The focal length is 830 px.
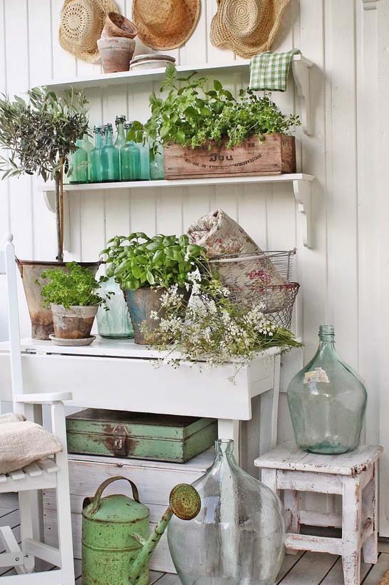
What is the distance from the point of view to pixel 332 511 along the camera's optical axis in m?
2.99

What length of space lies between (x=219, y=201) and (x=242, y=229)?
0.32 metres

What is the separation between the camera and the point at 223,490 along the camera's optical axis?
2318 millimetres

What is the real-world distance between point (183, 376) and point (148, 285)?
32 centimetres

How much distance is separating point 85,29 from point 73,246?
2.75ft

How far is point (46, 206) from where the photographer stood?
3.37 meters

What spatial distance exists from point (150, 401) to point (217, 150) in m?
0.87

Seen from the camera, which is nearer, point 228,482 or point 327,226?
point 228,482

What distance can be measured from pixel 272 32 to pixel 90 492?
1.70m

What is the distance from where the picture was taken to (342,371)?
2.69 metres

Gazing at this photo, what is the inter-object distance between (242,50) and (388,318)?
1079mm

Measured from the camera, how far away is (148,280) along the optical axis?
8.62ft

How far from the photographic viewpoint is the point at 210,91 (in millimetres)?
2882

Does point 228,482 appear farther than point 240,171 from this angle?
No

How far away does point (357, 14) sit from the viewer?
2866 millimetres

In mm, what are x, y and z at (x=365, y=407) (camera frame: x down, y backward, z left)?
(380, -2760, -567)

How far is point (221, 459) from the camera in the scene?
235cm

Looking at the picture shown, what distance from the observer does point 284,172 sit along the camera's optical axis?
2.81 metres

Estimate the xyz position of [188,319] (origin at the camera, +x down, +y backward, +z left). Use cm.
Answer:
(9, -264, 2)

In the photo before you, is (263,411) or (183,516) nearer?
(183,516)

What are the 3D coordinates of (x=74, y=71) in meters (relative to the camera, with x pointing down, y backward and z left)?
(-0.88, -3.29, 0.48)
